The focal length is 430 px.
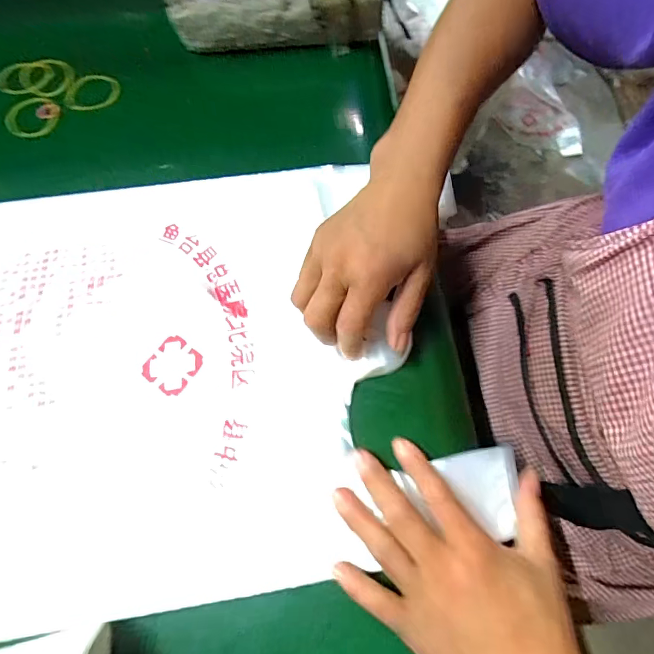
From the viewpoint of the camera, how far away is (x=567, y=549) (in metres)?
0.393

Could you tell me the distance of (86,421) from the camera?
0.329m

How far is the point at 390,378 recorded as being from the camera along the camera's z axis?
31.9 centimetres

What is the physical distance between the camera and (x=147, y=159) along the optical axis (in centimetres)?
58.3

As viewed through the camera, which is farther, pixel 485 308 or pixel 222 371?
pixel 485 308

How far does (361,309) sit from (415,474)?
11.5cm

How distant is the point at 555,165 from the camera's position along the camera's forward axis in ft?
3.545

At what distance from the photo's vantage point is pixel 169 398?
1.073 feet

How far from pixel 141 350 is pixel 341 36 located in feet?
1.109

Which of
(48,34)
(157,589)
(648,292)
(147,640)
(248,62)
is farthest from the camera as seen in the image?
(48,34)

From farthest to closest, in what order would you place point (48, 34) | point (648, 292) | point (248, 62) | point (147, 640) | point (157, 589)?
1. point (48, 34)
2. point (248, 62)
3. point (147, 640)
4. point (157, 589)
5. point (648, 292)

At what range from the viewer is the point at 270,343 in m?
0.329

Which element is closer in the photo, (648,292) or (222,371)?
(648,292)

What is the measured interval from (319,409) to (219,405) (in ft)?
0.233

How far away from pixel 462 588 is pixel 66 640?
0.231 metres

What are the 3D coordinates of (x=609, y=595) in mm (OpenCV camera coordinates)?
(243, 226, 368)

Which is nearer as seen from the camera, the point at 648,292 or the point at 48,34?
the point at 648,292

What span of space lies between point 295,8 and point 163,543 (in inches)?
17.26

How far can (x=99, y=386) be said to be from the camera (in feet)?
1.093

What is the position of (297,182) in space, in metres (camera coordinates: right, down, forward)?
(-0.023, -0.124, 0.360)

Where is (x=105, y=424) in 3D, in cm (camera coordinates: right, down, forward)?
(-15.0, 6.5, 32.7)

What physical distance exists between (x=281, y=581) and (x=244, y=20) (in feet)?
1.472

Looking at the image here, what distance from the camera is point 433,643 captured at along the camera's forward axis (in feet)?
0.832
